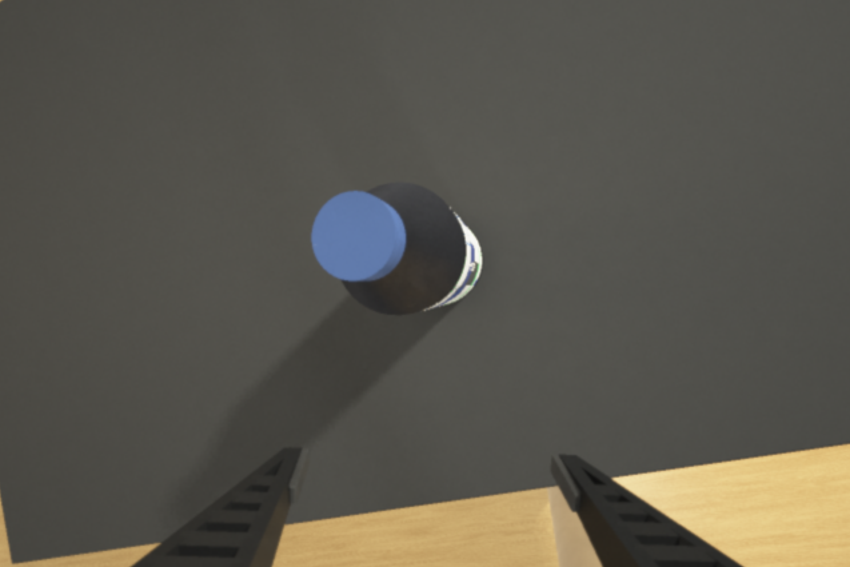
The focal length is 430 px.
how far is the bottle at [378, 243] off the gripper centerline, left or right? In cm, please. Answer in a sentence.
For the fingers to line up with the bottle at [378, 243], the hand should shift 1.5 cm to the left.
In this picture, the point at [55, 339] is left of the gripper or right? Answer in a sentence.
Horizontally, the point at [55, 339] is offset from the gripper to the left.
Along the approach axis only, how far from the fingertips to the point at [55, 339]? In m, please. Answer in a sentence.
Looking down the gripper's axis, the fingertips are behind the point at [55, 339] by 0.282 m.
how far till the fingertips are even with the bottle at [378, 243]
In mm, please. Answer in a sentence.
In the pointing direction, the distance still to close between the jaws and the bottle at [378, 243] is 34 mm.
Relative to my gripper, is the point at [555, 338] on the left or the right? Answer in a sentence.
With respect to the fingers, the point at [555, 338] is located on the right.
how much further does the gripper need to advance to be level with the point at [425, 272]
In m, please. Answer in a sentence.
The forward distance from the fingertips along the gripper's axis to the point at [425, 272] is 0.062 m.
